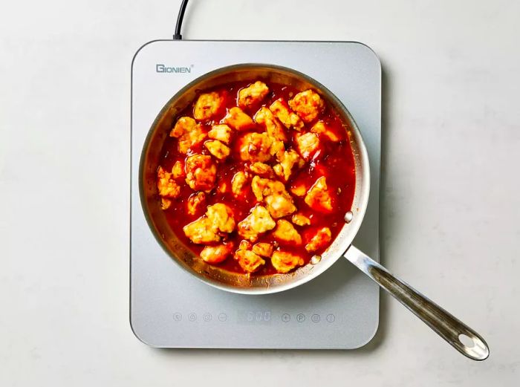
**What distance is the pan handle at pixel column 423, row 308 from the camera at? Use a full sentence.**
The estimated depth of the pan handle at pixel column 423, row 308 from the camera is 38.8 inches.

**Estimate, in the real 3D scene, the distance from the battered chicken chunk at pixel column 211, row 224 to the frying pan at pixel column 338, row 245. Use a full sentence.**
Measured point to point, the battered chicken chunk at pixel column 211, row 224 and the frying pan at pixel column 338, row 245 are 5.9 inches apart.

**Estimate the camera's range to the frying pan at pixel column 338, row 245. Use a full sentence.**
From the viewpoint of this photo, the frying pan at pixel column 338, row 245 is 40.9 inches away.

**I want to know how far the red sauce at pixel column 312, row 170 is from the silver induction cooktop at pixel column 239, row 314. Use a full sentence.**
Measured point to point, the red sauce at pixel column 312, row 170 and the silver induction cooktop at pixel column 239, row 314 are 7.8 inches apart.

